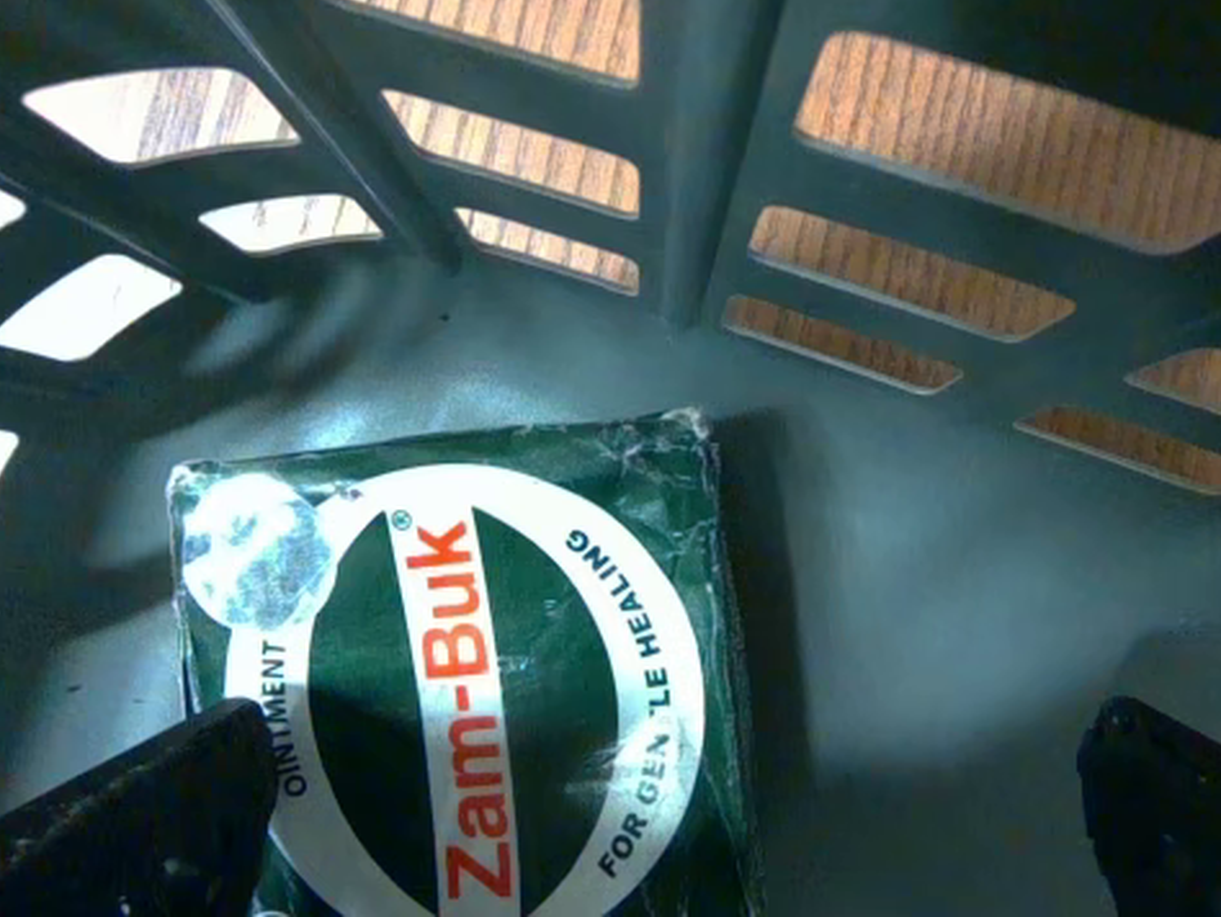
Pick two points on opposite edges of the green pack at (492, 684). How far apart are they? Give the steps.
True span ≈ 5.5 cm
Opposite edges: (264, 708), (741, 660)
Apparent span = sqrt((741 - 264)^2 + (708 - 660)^2) = 479 px
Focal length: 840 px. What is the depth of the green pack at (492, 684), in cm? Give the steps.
Depth = focal length * true span / apparent span = 840 * 5.5 / 479 = 9.6 cm
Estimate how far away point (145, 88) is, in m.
0.14
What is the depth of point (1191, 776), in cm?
7.5
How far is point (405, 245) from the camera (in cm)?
10.5
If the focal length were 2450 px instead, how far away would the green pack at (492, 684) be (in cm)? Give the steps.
Depth = focal length * true span / apparent span = 2450 * 5.5 / 479 = 28.1 cm
